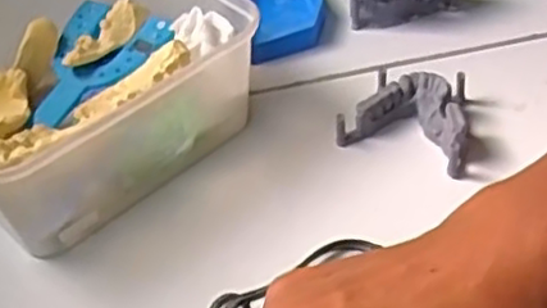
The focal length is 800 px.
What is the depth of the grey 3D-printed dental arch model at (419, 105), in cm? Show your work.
Opposite edges: (336, 124), (471, 124)
Physical span ~ 7.5 cm
Span in pixels = 471 - 336 = 135 px
Depth = focal length * physical span / span in pixels = 800 * 7.5 / 135 = 44.4 cm
